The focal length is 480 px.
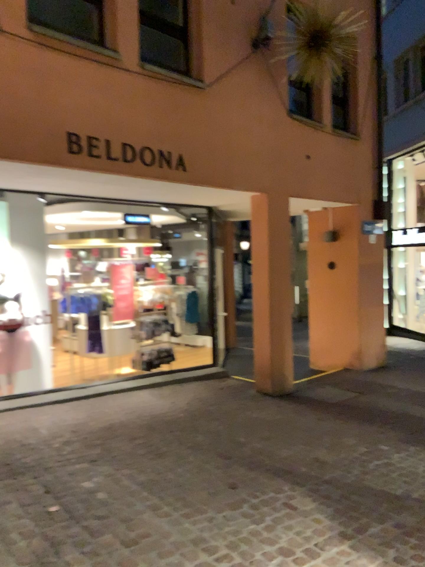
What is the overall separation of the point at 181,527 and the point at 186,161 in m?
3.38

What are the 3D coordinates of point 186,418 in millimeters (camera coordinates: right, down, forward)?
(-263, 1451, 4883)

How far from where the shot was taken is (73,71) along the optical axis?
400 cm

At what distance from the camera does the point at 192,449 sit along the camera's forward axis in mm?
4023

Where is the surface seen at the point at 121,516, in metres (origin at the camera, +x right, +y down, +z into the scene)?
(-0.54, 1.44, 2.87)

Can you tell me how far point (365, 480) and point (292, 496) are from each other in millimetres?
694

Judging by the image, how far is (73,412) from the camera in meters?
4.91

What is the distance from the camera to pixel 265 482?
3.45 metres

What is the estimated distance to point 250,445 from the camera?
4211 millimetres

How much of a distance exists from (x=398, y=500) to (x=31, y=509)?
2430 mm

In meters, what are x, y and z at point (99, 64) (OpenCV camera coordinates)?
(-0.99, -1.88, 4.19)

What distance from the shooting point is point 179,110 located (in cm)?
488

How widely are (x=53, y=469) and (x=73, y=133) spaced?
2.67 metres

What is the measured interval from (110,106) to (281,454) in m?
3.40

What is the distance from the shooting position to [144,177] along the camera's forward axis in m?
4.54

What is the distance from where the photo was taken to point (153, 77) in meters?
4.64

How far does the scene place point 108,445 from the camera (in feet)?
13.2
